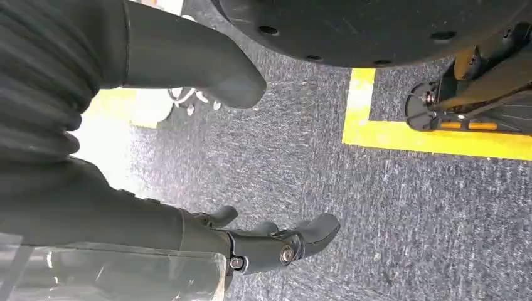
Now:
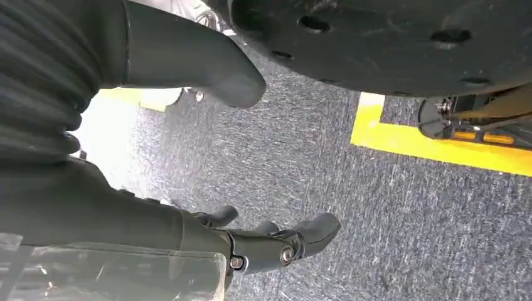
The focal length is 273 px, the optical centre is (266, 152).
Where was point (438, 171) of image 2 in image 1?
[429, 162]
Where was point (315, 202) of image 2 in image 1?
[312, 204]
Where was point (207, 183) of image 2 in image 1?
[204, 195]
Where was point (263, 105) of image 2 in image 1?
[254, 113]
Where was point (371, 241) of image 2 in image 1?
[370, 237]
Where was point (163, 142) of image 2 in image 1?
[156, 159]
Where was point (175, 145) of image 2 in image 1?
[169, 161]
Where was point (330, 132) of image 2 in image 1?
[322, 133]
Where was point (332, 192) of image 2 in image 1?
[328, 192]
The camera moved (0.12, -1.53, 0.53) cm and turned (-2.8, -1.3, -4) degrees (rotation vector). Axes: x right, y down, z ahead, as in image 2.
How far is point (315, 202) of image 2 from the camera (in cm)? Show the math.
Match in image 1: (312, 204)
Lens distortion: small
Without the rotation = (312, 204) rotated by (2.8, 1.3, 4) degrees = (315, 194)
Shift in y = 194 - 202 = -8 px, too small to triangulate
Depth ~ 56.0 cm
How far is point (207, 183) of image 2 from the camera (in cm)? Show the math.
Match in image 1: (204, 195)
Lens distortion: small
Without the rotation = (204, 195) rotated by (2.8, 1.3, 4) degrees = (208, 177)
Shift in y = 177 - 183 = -6 px, too small to triangulate
Depth ~ 81.8 cm
